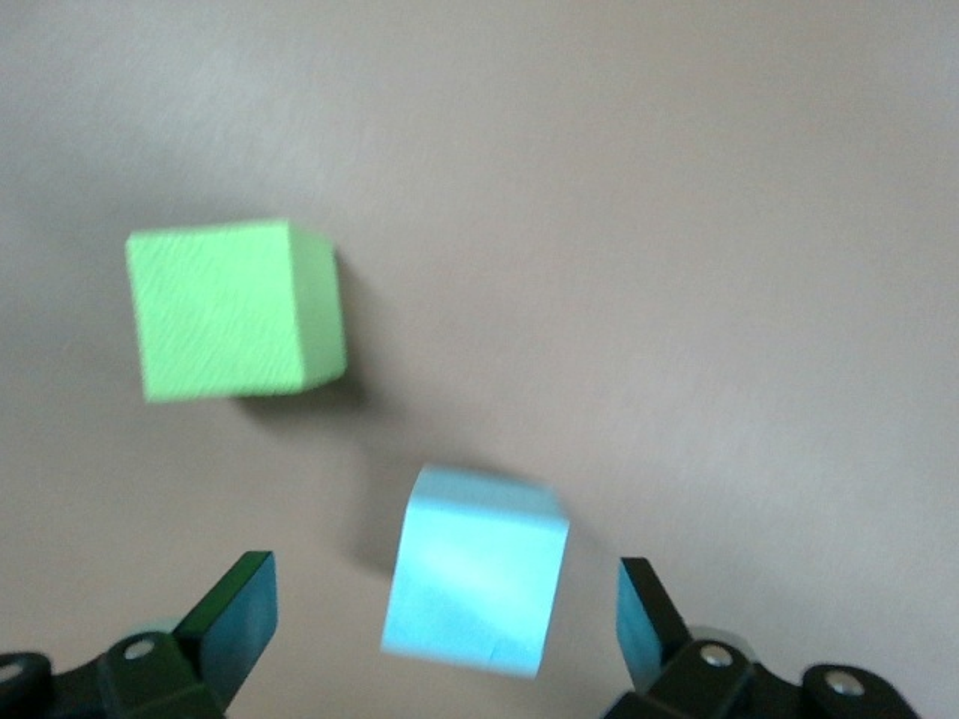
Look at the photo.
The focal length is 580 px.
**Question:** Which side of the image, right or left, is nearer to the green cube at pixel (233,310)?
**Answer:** left

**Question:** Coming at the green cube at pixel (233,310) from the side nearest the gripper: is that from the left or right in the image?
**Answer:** right

